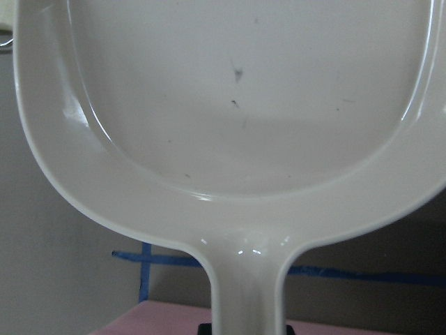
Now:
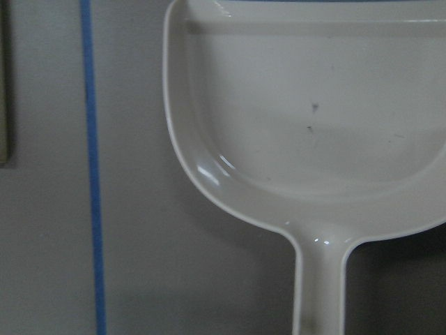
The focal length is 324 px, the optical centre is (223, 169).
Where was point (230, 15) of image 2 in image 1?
out of view
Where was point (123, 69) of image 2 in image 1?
out of view
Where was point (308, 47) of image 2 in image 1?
out of view
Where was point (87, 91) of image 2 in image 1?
out of view
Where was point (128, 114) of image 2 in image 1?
out of view
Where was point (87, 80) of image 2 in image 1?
out of view
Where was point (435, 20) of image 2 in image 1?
out of view
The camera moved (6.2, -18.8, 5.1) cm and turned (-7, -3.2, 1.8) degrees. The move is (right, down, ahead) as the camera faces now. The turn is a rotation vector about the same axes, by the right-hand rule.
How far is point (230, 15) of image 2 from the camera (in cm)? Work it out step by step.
Match in image 1: out of view, so can't triangulate
Depth by eye ~ 25.7 cm
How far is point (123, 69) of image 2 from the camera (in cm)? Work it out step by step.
Match in image 1: out of view, so can't triangulate
Depth by eye ~ 27.9 cm
